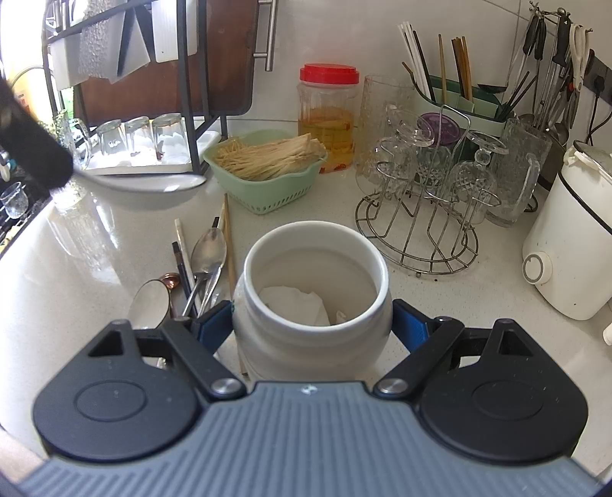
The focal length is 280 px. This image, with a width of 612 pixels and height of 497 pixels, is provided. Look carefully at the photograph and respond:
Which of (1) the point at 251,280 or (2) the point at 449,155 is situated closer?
(1) the point at 251,280

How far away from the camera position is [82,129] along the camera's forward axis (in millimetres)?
361

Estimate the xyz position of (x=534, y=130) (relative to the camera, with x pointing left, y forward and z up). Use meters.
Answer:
(-0.341, 0.305, 0.160)

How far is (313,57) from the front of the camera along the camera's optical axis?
419 mm

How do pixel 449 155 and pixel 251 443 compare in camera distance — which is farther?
pixel 449 155

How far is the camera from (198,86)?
1.261 ft

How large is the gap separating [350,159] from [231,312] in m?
0.391

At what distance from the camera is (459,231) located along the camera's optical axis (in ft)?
1.107

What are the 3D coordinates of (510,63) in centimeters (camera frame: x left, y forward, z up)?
(-38.1, 35.8, 32.6)

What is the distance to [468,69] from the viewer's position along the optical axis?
12.61 inches

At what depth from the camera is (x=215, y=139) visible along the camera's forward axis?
1.578 feet

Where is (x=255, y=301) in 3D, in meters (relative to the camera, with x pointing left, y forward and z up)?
(0.020, 0.099, -0.024)

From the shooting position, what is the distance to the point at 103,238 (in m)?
0.307

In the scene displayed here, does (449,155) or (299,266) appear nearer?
(299,266)

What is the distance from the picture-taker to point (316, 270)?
14.5 centimetres

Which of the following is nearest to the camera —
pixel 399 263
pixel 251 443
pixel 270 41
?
pixel 251 443

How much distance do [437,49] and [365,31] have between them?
5.20 inches

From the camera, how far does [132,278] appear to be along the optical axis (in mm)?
264

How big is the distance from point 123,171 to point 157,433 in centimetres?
49.2

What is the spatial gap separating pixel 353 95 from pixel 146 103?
0.359 m

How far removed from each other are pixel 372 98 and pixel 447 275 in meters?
0.279

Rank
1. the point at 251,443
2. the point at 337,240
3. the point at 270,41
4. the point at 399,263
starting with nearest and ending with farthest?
the point at 251,443 < the point at 337,240 < the point at 399,263 < the point at 270,41

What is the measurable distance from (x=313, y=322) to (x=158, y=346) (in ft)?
0.256
